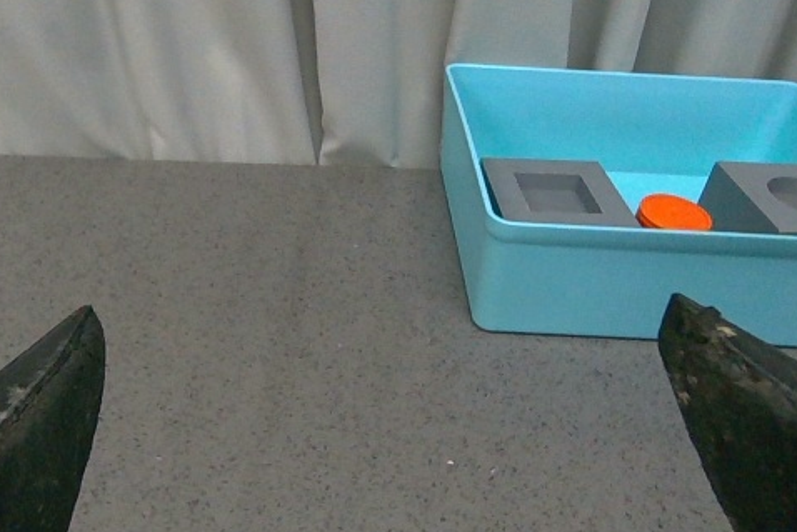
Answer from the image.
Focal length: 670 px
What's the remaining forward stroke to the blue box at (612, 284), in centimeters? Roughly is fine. ~27 centimeters
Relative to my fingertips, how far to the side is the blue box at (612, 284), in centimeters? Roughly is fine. right: 19 centimeters
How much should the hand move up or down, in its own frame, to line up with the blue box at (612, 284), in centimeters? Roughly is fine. down: 20 centimeters
